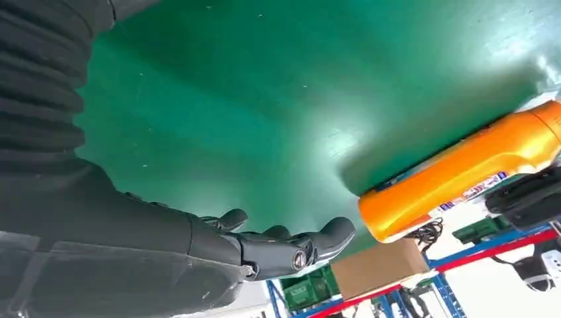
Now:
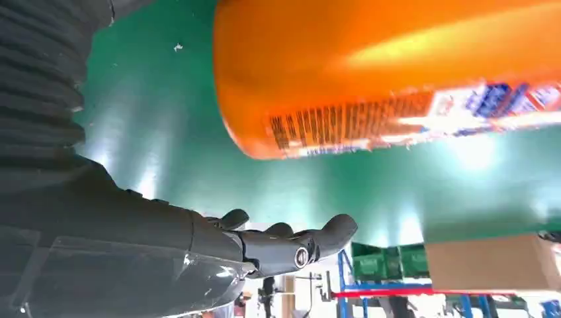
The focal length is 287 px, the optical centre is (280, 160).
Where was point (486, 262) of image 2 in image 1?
[374, 266]
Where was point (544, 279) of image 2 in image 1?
[410, 268]
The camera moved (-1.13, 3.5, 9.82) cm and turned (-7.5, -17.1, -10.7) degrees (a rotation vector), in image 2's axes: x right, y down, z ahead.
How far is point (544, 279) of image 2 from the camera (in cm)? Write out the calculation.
In image 1: (410, 268)
Lens distortion: small
With the camera's turn undone = (410, 268) rotated by (7.5, 17.1, 10.7) degrees = (498, 277)
Shift in x = 498 - 544 = -46 px
Pixels from centre = 498 - 280 = 218 px
Depth = (focal length * move right - pixels from centre * move ahead) / shift = (287 * (-1.13) - 218 * 9.82) / (-46) = (-324.31 - 2140.76) / (-46) = -2465.07 / (-46) = 53.6 cm
